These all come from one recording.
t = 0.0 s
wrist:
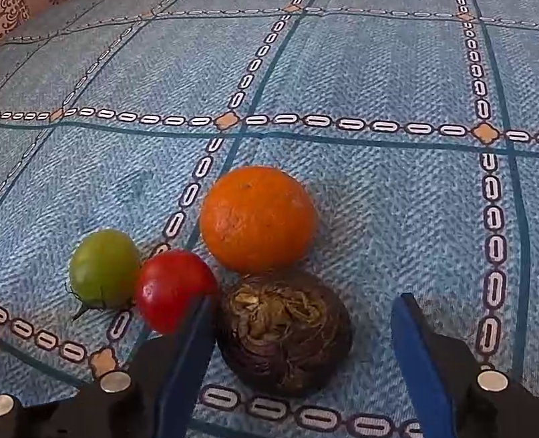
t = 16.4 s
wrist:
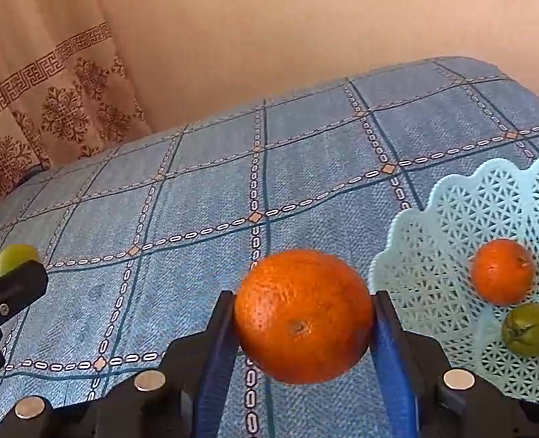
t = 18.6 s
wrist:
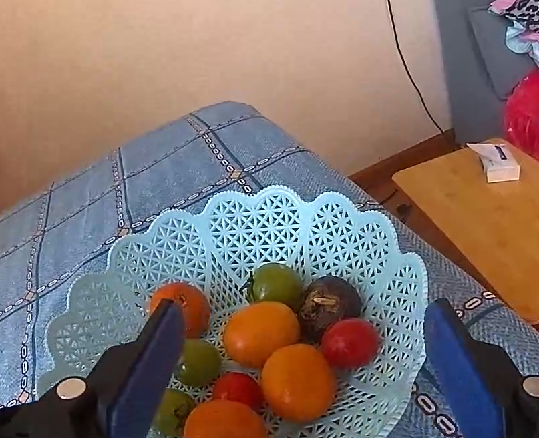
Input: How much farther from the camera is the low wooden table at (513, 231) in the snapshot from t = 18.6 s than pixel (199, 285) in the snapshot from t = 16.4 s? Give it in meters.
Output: 0.469 meters
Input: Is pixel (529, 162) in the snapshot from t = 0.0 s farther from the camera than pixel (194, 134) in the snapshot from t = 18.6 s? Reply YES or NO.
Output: NO
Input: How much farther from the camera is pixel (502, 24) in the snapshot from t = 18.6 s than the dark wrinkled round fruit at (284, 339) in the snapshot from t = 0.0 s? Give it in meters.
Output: 0.960 meters
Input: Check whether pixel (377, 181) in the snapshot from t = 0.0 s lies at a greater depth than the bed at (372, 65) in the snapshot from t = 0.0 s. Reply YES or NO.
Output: NO
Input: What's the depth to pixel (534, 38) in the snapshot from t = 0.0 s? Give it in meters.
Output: approximately 0.207 meters
